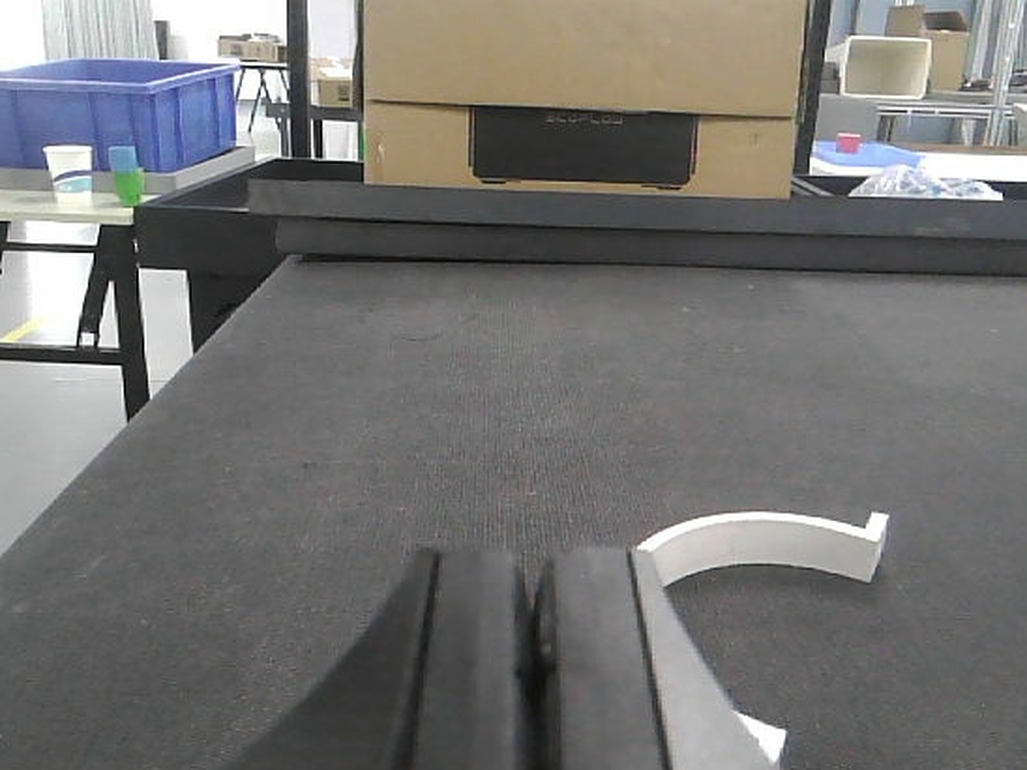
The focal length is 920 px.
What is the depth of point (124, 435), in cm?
55.5
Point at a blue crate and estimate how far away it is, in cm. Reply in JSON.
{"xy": [171, 107], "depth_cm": 153.7}
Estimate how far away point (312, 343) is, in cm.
72.2
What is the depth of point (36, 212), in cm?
138.1
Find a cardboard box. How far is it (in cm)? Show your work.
Position in the image: (583, 87)
Endpoints: (364, 77), (797, 95)
Span in pixels = √((797 - 364)² + (95 - 77)²) = 433 px
Physical span ≈ 44.9 cm
Distance from the camera = focal length · physical span / span in pixels = 920 · 44.9 / 433 = 95.4 cm
